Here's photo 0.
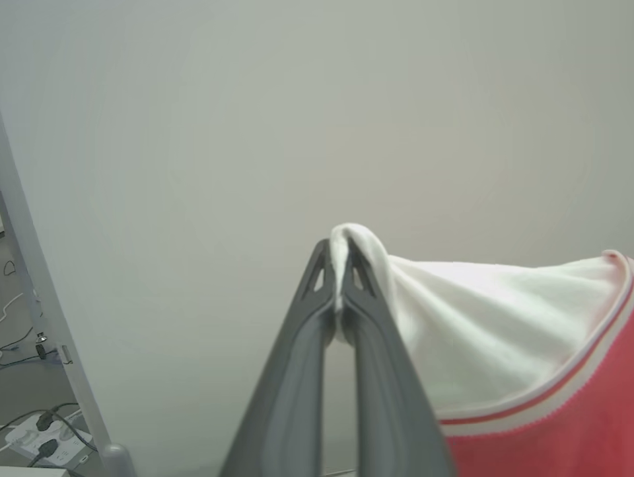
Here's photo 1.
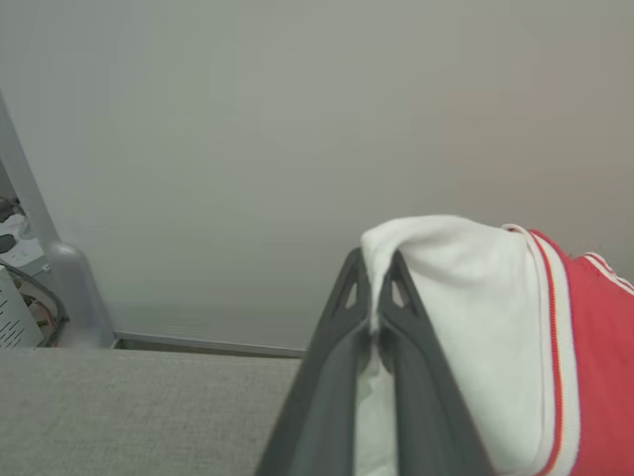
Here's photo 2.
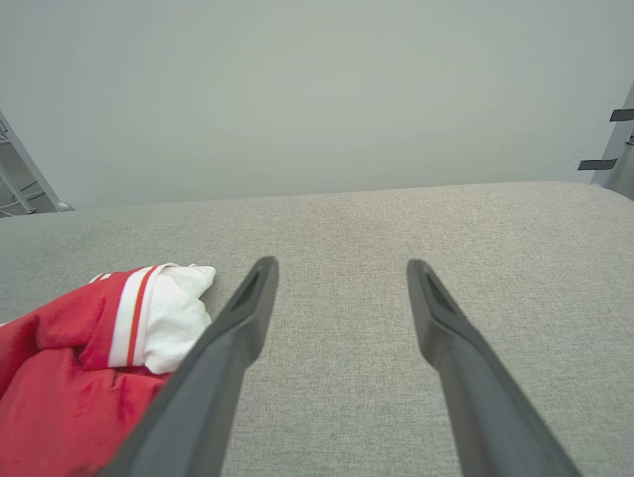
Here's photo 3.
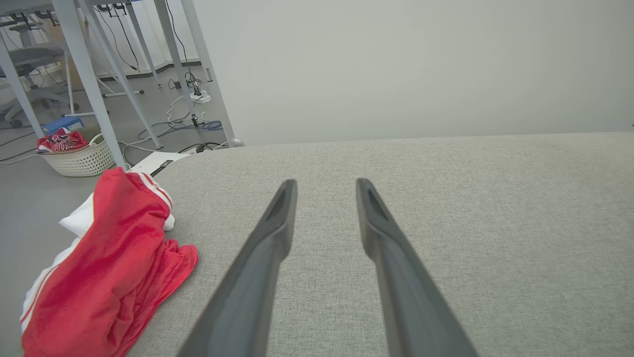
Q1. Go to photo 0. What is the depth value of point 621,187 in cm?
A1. 48.5 cm

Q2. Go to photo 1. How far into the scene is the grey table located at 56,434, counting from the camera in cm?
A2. 19.9 cm

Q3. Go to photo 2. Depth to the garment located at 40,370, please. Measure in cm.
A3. 18.7 cm

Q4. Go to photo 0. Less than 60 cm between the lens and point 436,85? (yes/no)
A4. yes

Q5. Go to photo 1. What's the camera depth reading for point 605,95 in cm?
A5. 27.6 cm

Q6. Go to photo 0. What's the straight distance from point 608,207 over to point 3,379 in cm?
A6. 166.6 cm

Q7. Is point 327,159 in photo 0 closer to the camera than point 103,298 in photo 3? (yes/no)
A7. no

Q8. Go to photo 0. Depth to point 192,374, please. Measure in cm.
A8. 50.7 cm

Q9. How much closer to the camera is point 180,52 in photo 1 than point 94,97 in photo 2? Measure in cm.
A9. 30.5 cm

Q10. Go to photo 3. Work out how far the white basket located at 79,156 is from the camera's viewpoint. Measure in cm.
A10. 102.1 cm

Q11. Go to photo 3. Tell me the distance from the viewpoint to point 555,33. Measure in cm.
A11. 49.5 cm

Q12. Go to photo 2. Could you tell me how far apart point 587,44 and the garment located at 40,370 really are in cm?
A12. 73.3 cm

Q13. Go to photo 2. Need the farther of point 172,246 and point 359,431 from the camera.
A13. point 172,246

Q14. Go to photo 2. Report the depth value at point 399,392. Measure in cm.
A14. 20.9 cm

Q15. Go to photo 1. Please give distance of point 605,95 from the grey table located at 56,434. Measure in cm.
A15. 42.4 cm

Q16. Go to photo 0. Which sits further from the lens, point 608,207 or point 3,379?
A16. point 3,379

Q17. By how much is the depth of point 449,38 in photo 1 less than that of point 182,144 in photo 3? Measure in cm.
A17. 101.8 cm

